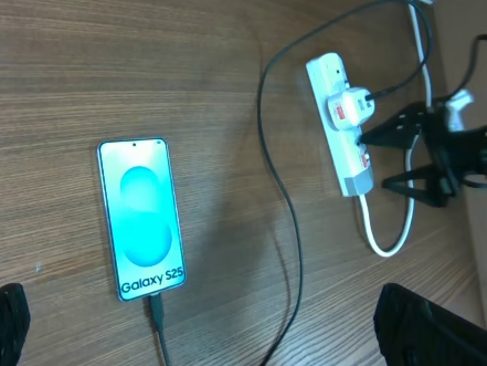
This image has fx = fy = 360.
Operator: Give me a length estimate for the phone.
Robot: Estimated 5.7 inches.
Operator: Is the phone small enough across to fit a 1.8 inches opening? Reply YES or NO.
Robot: NO.
